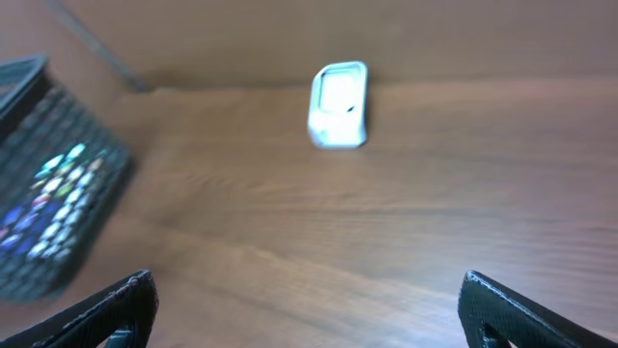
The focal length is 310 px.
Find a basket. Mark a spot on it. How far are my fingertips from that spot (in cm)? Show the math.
Where the fingertips would meet: at (305, 287), depth ~ 9.5 cm
Basket: at (65, 160), depth ~ 58.6 cm
Forward = object depth - fingertip depth = 58.6 - 9.5 = 49.1 cm
Right of the fingertips ~ -45.5 cm
Down from the fingertips ~ -5.6 cm
Distance = sqrt(forward**2 + right**2 + down**2) = sqrt(49.1**2 + (-45.5)**2 + (-5.6)**2) = 67.2 cm
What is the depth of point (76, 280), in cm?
62.1
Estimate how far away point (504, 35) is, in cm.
47.6
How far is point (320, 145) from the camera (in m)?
0.589
